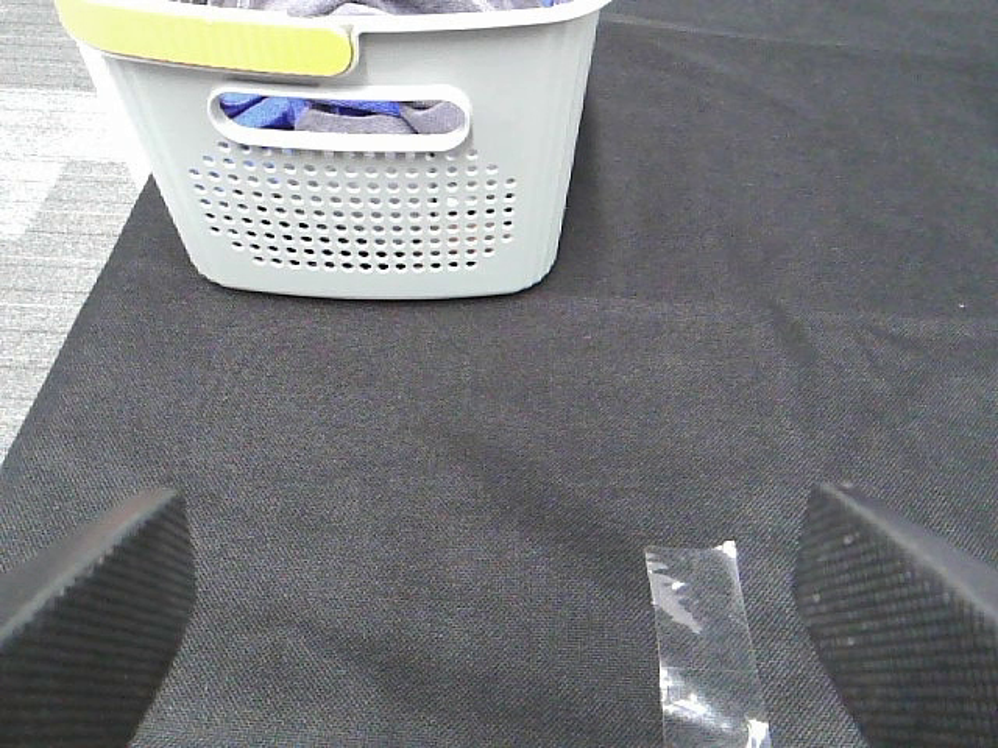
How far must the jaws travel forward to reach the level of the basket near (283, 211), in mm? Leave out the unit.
306
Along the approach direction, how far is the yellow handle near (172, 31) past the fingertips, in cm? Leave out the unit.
24.2
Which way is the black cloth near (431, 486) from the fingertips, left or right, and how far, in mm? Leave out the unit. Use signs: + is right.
-30
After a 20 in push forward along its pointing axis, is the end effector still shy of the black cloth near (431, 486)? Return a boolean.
false
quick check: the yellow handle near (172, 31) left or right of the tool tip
left
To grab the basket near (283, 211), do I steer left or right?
left
